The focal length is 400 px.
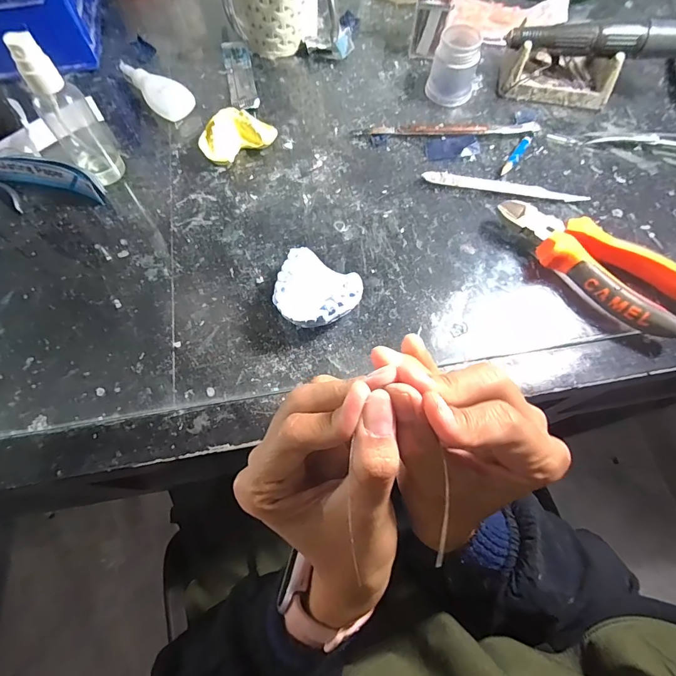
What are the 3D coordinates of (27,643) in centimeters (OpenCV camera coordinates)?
(-66.0, 64.8, 84.2)

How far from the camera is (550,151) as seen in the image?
14.17 inches

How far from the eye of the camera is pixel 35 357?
11.12 inches

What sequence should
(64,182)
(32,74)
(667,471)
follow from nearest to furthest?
1. (32,74)
2. (64,182)
3. (667,471)

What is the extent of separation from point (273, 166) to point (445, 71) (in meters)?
0.181

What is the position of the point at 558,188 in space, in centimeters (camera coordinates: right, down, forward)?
(18.9, -12.9, 34.1)

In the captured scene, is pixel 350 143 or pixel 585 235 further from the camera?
pixel 350 143

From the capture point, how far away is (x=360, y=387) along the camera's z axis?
15.2 centimetres

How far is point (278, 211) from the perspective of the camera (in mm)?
333

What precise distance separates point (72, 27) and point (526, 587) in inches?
22.51

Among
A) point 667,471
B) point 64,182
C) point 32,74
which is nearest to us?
point 32,74

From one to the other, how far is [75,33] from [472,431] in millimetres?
484

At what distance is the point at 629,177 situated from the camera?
13.76 inches

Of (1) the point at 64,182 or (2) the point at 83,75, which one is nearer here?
(1) the point at 64,182

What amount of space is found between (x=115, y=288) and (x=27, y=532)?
917mm

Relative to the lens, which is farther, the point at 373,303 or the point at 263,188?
the point at 263,188

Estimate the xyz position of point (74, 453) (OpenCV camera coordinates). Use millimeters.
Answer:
(-171, 75, 257)

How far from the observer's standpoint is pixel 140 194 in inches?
13.33

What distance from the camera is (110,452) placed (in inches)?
10.20

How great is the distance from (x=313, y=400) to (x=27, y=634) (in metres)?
1.122

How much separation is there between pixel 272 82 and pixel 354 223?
0.187 metres

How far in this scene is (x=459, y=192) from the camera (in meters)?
0.343

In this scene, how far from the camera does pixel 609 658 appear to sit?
222 millimetres
